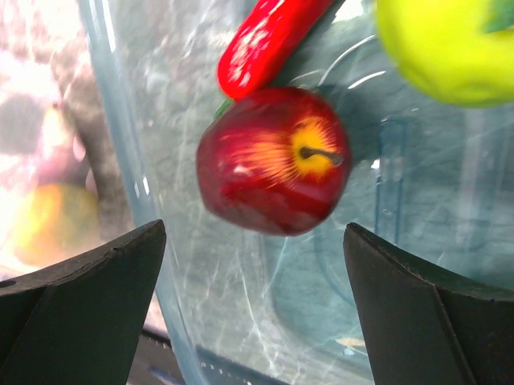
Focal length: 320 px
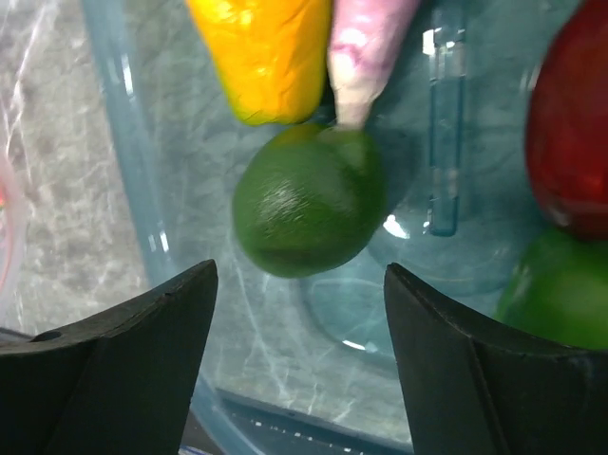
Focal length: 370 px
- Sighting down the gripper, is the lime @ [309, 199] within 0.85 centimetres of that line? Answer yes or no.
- No.
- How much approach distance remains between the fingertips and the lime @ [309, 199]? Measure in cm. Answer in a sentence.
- The lime @ [309, 199] is 2.1 centimetres ahead.
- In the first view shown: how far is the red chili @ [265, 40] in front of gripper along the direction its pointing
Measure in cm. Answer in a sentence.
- That'd be 7.5 centimetres.
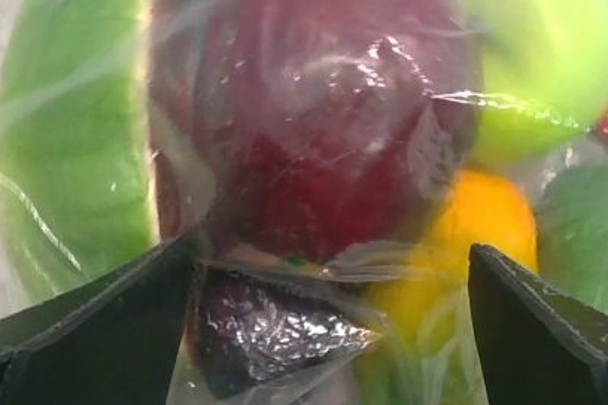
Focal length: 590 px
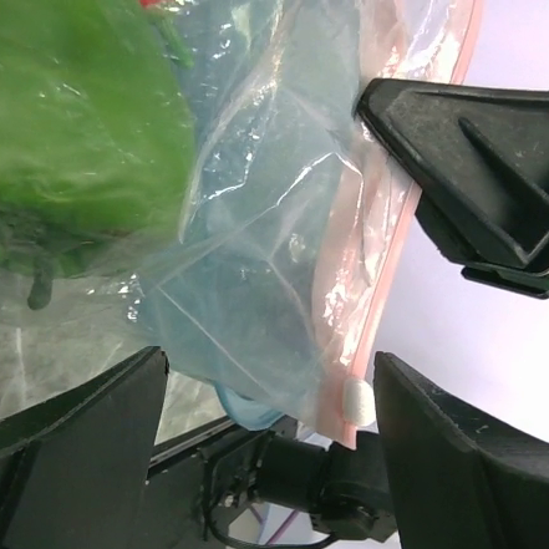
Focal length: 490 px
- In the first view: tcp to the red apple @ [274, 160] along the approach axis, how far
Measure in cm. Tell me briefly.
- Close to 1.1 centimetres.
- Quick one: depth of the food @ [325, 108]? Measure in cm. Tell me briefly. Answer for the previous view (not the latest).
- Somewhere near 13.5 centimetres.
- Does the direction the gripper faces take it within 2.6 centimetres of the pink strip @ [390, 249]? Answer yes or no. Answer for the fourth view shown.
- No.
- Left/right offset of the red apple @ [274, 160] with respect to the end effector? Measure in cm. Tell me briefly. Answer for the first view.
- Should be 1.0 centimetres right.
